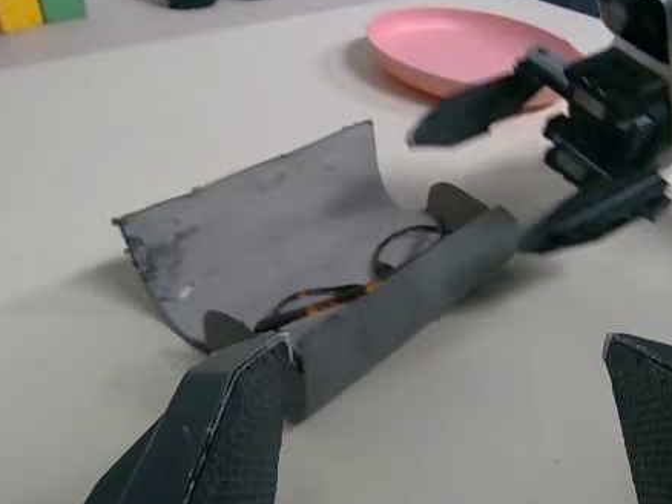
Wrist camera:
Query: Is the case @ x=322, y=274 out past 0.42 m from the camera? Yes or no?
Result: no
Query: Along the viewing direction, how far away is the spot at x=238, y=411, in metres?
Result: approx. 0.077 m
Query: From this vantage point, how far off is the spot at x=438, y=227, in metres?
Result: approx. 0.322 m
